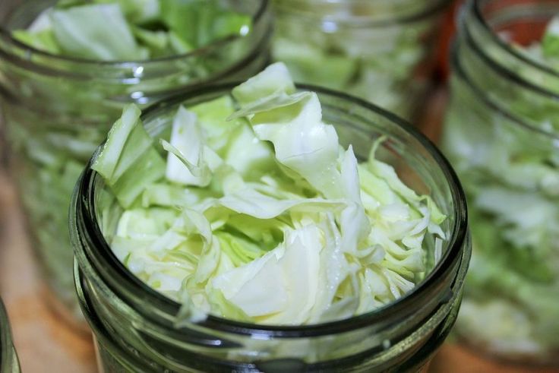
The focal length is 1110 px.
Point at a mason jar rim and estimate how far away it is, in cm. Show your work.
Position in the image: (285, 331)
Opposite edges: (73, 231), (462, 243)
Span in pixels = sqrt((462 - 73)^2 + (243 - 231)^2) = 389 px
Real span ≈ 7.9 cm
Depth = focal length * real span / span in pixels = 1110 * 7.9 / 389 = 22.5 cm
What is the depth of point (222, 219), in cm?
25.2
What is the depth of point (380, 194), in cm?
25.9
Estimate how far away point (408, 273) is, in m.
0.247
